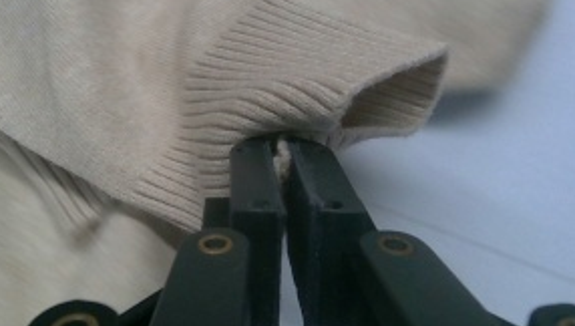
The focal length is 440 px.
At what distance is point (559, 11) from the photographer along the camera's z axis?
0.621 feet

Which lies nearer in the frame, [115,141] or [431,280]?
[431,280]

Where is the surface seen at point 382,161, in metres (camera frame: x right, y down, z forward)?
(0.033, 0.000, 0.161)

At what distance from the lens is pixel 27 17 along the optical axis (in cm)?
16.6

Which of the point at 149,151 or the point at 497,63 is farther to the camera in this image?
the point at 497,63

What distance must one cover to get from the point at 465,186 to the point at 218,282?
0.387ft

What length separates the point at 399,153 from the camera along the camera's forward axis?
0.162 meters

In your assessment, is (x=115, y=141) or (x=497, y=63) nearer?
(x=115, y=141)

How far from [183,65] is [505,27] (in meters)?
0.129

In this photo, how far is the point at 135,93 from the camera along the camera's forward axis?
15.7cm

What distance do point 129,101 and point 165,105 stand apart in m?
0.014

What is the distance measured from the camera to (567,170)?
161 mm

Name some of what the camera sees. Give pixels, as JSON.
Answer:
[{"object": "ribbed cuff", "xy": [286, 73]}]

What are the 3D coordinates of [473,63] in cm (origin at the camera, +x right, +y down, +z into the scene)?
(7.2, -3.9, 17.8)

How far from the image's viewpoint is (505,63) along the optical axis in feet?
0.585

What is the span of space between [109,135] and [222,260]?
3.65 inches

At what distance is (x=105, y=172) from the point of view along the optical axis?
0.134 m

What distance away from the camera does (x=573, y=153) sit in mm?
163
